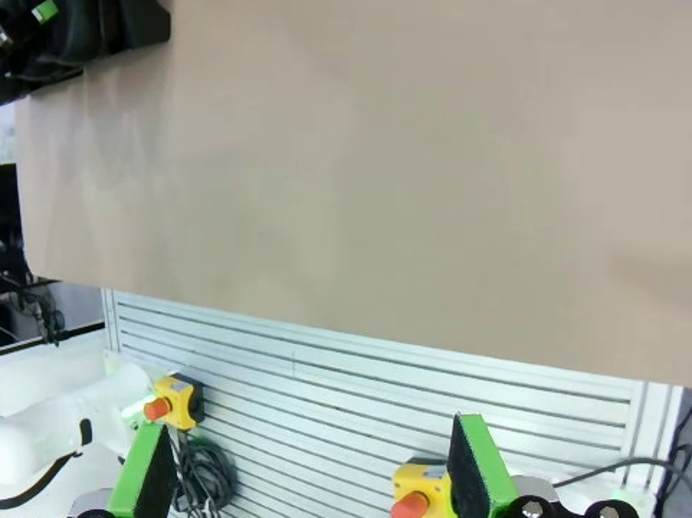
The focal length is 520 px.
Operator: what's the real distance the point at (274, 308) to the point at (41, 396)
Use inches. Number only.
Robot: 33.2
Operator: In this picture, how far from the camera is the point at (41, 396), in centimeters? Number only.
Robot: 106.5
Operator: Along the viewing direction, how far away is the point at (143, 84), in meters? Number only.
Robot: 0.651
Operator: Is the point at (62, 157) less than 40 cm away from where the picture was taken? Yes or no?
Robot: No.
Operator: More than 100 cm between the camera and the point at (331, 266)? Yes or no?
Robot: No.
